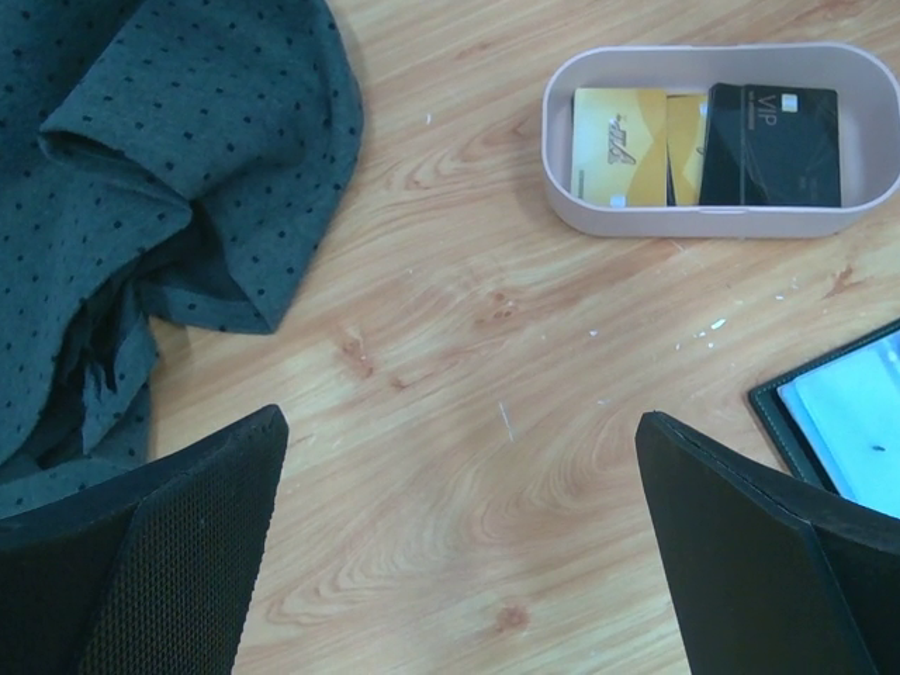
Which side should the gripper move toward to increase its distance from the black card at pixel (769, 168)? left
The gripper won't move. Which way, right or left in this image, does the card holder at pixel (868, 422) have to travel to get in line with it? left
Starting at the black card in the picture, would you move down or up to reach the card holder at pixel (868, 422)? down
